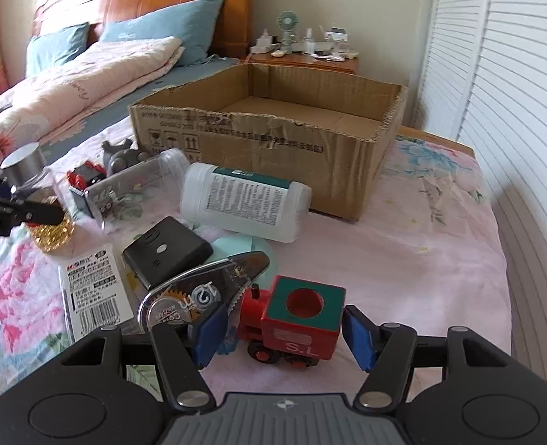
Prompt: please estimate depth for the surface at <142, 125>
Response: 29.4 cm

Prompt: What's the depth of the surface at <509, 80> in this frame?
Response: 41.0 cm

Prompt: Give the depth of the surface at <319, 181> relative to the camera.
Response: 24.2 cm

